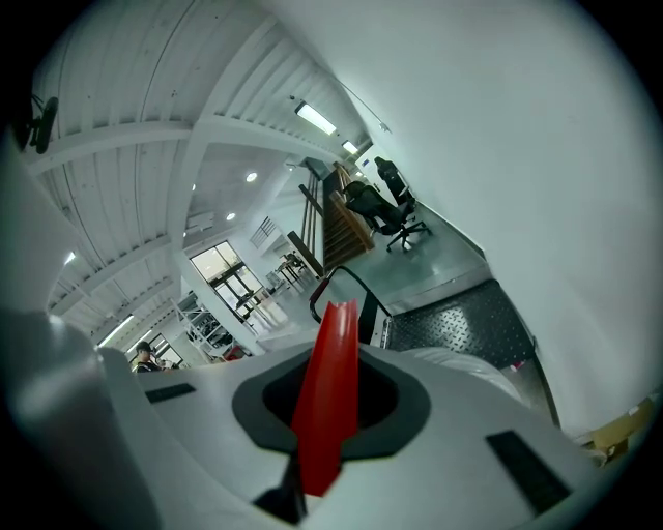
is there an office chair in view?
Yes, a black one.
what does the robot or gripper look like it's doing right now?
No clear task; the gripper just seems to be pointed out across a large indoor space.
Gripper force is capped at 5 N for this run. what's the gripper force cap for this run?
5 N
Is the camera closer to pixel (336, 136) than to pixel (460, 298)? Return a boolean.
false
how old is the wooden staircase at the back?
Can't tell from the photo.
